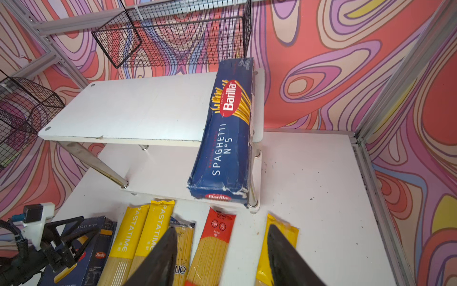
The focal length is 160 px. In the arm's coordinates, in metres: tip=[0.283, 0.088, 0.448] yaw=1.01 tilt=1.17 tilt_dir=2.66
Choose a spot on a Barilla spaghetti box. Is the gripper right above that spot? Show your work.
Barilla spaghetti box: at (219, 180)
Spot straight below the gripper: (246, 274)
Offset right in the image ≈ -0.007 m
Offset up in the image ≈ 0.060 m
Image right, in the arm's axes = (cos(yaw), sin(yaw)) = (cos(1.01), sin(1.01)) = (0.532, 0.847)
Image up, in the arm's axes = (-sin(yaw), cos(yaw)) = (-0.847, 0.532)
Move = offset right × image right + offset up × image up = -0.007 × (0.532, 0.847) + 0.060 × (-0.847, 0.532) = (-0.055, 0.026) m
New position = tip + move = (0.283, 0.088) + (-0.055, 0.026) = (0.228, 0.114) m
Length of the move = √((-0.055)² + 0.026²) = 0.061 m
Lined up (within 0.02 m)? 0.061 ≥ 0.02, so no
